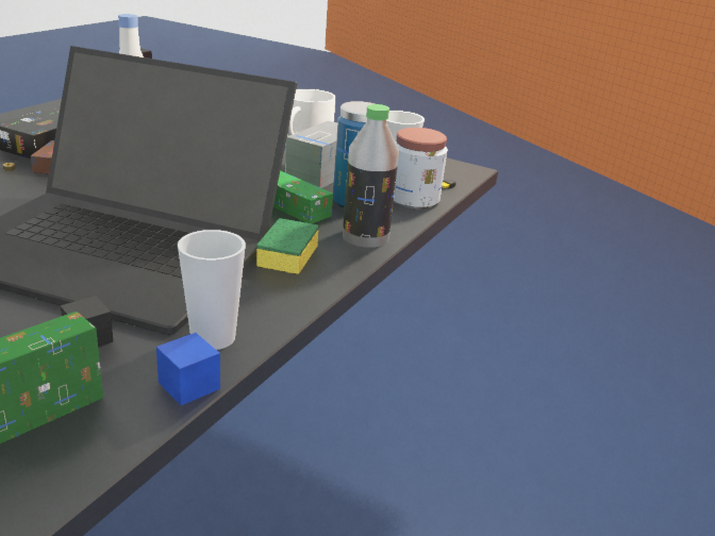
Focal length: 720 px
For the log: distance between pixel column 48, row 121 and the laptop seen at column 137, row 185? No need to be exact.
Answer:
About 343 millimetres
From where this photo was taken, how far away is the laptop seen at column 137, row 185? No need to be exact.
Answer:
About 1015 millimetres
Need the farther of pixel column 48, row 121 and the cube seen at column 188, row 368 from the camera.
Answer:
Pixel column 48, row 121
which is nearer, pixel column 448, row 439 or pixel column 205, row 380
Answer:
Pixel column 205, row 380
